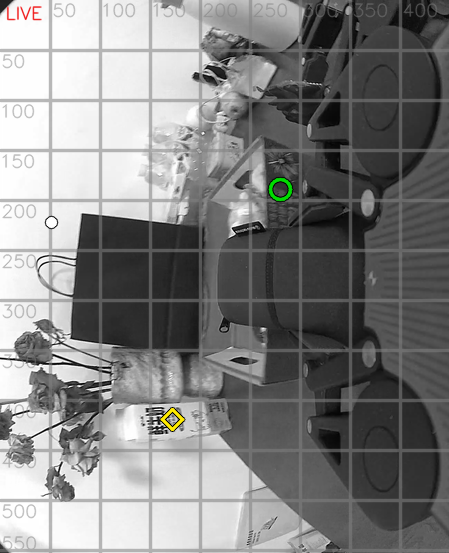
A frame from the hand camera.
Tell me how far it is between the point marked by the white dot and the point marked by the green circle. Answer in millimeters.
About 536 mm
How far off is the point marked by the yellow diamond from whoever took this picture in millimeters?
About 450 mm
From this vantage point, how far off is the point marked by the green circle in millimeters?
About 321 mm
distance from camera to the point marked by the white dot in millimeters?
About 506 mm
